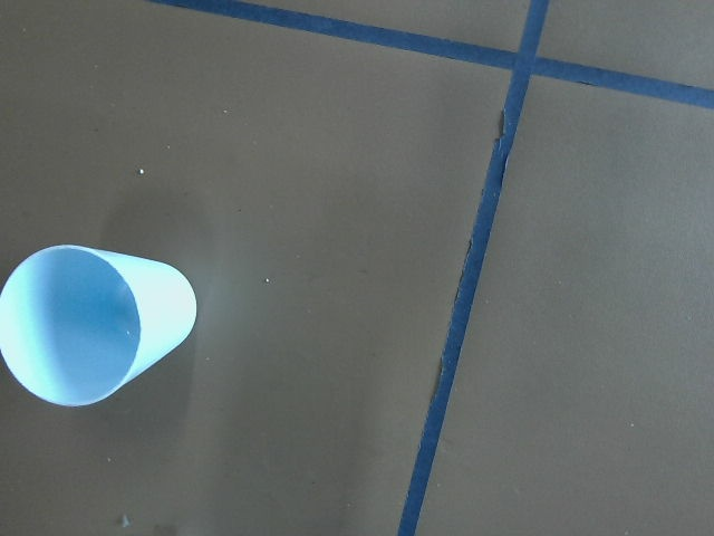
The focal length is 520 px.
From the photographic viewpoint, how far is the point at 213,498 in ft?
1.065

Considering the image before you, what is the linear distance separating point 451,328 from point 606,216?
108 mm

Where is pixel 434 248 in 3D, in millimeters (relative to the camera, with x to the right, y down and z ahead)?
(45, -10, 303)

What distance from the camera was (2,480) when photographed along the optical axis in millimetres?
343

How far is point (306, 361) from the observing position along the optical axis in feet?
1.032

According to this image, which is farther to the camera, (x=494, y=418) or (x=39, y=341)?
(x=494, y=418)

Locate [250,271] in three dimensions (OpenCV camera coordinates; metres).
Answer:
(-0.066, 0.003, 0.317)

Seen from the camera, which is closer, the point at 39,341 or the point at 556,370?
the point at 39,341

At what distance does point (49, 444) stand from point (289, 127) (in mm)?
259

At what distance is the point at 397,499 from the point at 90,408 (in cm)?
20.4

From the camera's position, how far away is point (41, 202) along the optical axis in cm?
33.2

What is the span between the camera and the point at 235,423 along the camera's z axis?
0.321 metres

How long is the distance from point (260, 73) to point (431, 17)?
10.6 centimetres

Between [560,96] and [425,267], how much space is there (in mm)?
122

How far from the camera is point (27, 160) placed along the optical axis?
13.06 inches

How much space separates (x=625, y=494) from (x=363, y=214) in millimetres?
220

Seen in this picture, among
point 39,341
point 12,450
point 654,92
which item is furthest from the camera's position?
point 12,450

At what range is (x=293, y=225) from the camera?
31.2 cm

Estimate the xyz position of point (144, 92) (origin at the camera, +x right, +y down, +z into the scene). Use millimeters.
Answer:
(-133, -108, 321)

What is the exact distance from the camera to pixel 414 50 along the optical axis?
0.300 meters

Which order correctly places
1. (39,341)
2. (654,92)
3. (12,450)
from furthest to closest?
(12,450) > (654,92) > (39,341)

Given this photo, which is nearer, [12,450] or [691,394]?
[691,394]

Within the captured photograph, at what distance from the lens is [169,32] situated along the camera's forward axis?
0.317m
